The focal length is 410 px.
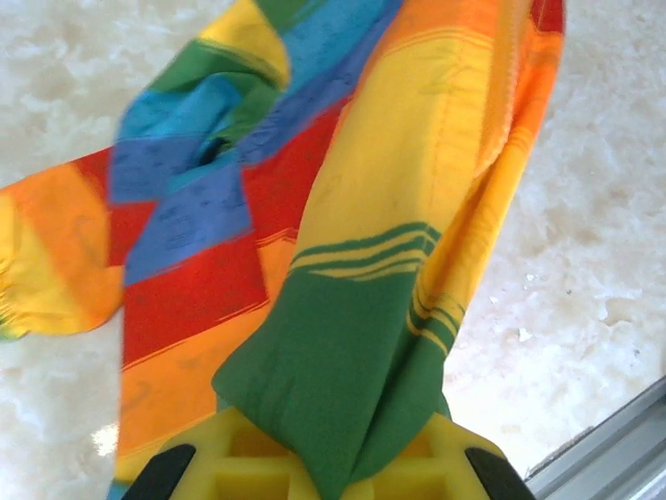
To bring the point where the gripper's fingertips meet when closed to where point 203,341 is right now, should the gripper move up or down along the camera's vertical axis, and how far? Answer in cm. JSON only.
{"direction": "down", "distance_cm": 2.8}

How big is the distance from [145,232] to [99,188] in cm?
6.0

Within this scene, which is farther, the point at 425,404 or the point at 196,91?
the point at 196,91

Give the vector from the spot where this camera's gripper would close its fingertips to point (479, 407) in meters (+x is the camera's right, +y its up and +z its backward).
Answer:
(0.134, -0.101, -0.263)

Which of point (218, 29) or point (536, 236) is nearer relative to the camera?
point (218, 29)

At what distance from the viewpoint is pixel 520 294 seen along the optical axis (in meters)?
0.392

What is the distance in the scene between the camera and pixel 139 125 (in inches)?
13.42

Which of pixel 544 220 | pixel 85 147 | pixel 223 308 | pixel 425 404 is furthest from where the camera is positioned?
pixel 544 220

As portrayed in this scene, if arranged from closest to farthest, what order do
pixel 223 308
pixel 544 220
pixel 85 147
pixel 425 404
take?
pixel 425 404 < pixel 223 308 < pixel 85 147 < pixel 544 220

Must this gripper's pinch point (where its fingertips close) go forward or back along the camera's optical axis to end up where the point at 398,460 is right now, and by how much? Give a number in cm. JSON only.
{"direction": "back", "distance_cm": 3.3}

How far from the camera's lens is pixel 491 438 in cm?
35.2

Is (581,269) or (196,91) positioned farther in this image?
(581,269)

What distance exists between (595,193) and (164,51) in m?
0.469

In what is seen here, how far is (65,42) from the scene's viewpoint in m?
0.382

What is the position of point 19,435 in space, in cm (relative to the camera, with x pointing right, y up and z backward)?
(-22.5, -13.4, -29.8)

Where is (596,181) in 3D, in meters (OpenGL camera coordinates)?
(0.295, 0.078, -0.442)

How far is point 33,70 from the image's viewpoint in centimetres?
37.0

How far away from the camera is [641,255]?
1.400 ft

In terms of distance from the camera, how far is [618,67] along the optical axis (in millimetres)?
491

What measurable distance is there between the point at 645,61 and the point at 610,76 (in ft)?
0.203

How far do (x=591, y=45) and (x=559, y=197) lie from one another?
219 mm

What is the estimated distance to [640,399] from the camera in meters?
0.385

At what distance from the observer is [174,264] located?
0.311 m

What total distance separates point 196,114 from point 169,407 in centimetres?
22.7

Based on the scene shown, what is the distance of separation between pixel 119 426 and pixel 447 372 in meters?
0.269

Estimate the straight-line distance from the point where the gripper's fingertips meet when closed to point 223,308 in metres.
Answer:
0.213

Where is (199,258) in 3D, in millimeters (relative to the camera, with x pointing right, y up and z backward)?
(-95, -4, -308)
